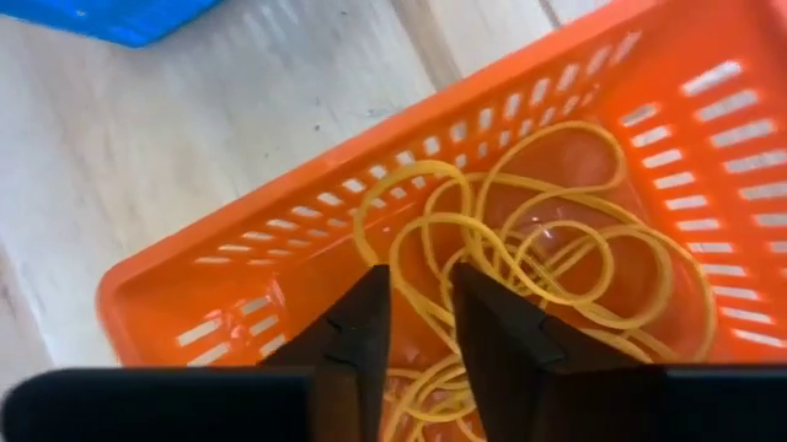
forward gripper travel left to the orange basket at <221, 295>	5mm
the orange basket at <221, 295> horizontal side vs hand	left
